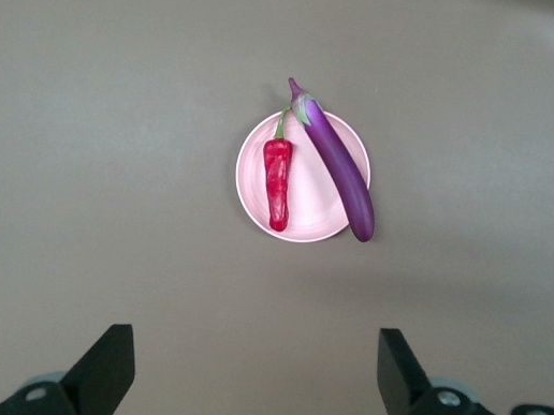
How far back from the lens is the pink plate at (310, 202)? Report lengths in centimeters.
63.6

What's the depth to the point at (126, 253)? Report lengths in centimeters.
64.4

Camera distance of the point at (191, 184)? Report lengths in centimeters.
63.9

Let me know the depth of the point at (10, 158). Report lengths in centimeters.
63.3

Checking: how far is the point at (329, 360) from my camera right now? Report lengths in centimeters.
65.5

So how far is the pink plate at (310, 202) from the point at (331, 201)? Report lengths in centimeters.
3.1

